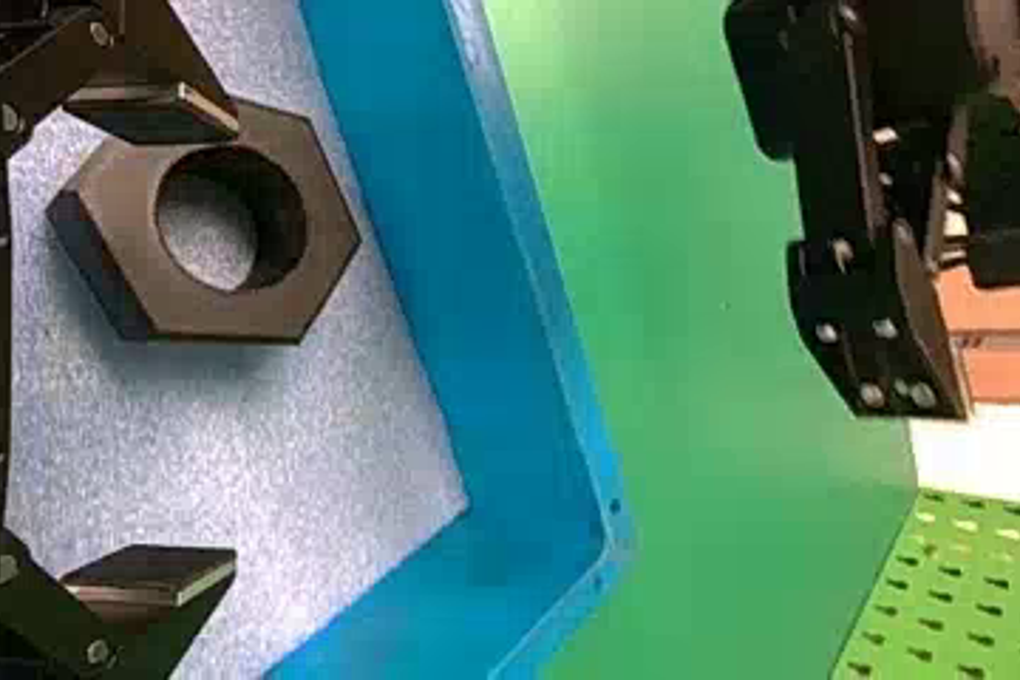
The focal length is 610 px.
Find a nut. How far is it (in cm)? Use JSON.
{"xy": [267, 165], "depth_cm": 24.3}
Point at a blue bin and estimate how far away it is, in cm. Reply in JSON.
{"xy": [468, 616], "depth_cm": 26.8}
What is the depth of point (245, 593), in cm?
26.1
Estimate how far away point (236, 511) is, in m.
0.26
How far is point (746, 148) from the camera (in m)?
0.61
